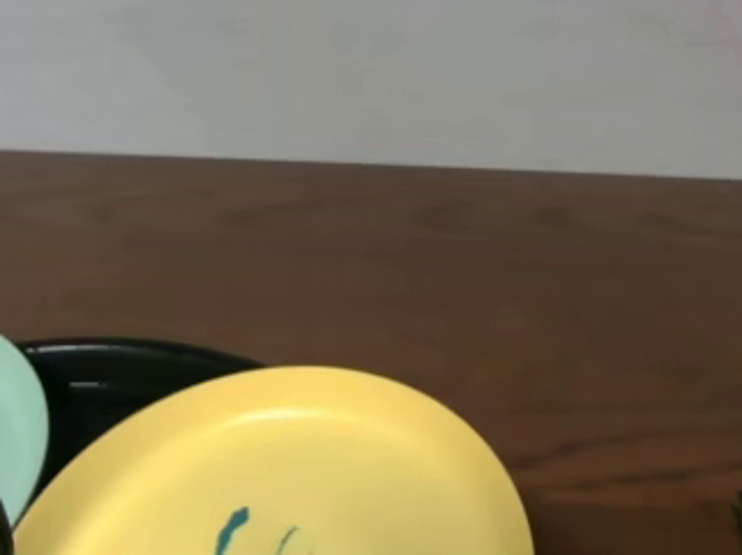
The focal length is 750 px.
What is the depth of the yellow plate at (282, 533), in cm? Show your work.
Physical span: about 17.8 cm
Edge pixels: (24, 520), (524, 520)
Apparent span = 524 - 24 = 500 px
Depth = focal length * physical span / apparent span = 750 * 17.8 / 500 = 26.7 cm
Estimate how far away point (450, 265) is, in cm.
48.1
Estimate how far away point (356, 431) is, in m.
0.310
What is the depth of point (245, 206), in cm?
55.5
